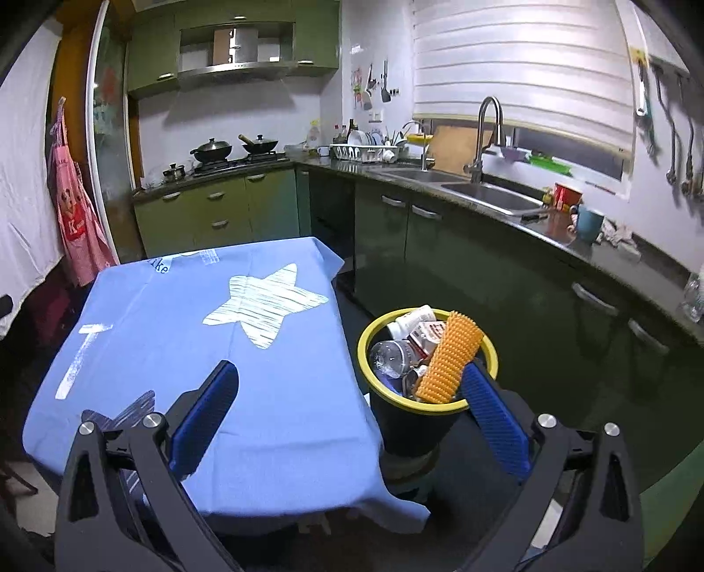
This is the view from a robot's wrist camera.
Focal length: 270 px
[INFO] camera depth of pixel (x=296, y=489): 20 cm
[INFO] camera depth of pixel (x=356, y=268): 150 cm
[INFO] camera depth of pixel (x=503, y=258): 67 cm
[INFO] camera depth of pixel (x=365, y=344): 44 cm
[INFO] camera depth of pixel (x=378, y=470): 22 cm
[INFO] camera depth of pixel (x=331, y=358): 35 cm
